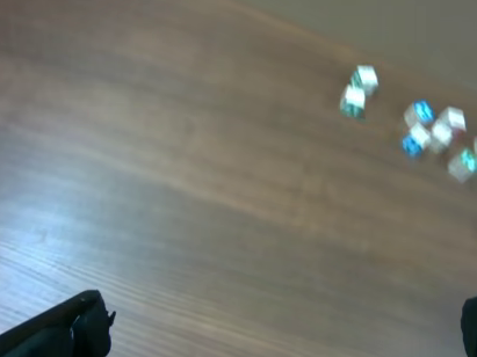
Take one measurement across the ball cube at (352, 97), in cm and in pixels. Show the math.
Physical size ~ 4.5 cm
Edge pixels: (351, 116), (354, 87)
Size in pixels = sqrt((354 - 351)**2 + (116 - 87)**2) = 29 px
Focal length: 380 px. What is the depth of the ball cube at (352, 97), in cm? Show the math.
Depth = focal length * physical size / size in pixels = 380 * 4.5 / 29 = 59.0 cm
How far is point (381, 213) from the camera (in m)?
0.533
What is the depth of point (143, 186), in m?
0.459
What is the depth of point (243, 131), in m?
0.537
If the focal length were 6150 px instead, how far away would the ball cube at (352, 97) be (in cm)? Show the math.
Depth = focal length * physical size / size in pixels = 6150 * 4.5 / 29 = 954.3 cm
